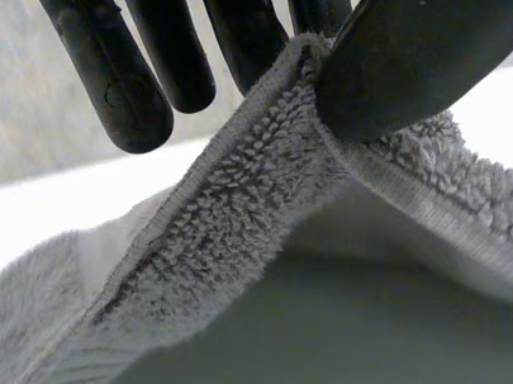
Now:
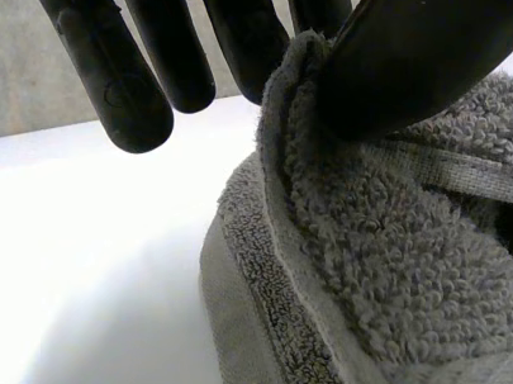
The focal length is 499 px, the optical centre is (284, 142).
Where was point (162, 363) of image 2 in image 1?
out of view
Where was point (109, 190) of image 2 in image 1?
out of view
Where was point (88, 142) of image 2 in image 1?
out of view
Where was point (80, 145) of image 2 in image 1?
out of view
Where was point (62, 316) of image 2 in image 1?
out of view
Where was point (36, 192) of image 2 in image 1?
out of view
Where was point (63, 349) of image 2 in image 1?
out of view
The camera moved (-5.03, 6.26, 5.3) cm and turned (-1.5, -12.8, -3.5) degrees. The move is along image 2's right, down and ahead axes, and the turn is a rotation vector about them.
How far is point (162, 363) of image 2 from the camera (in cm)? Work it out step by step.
In image 1: out of view, so can't triangulate
Depth ≈ 20.6 cm
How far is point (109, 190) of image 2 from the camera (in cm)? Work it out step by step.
In image 1: out of view, so can't triangulate
Depth ≈ 39.2 cm
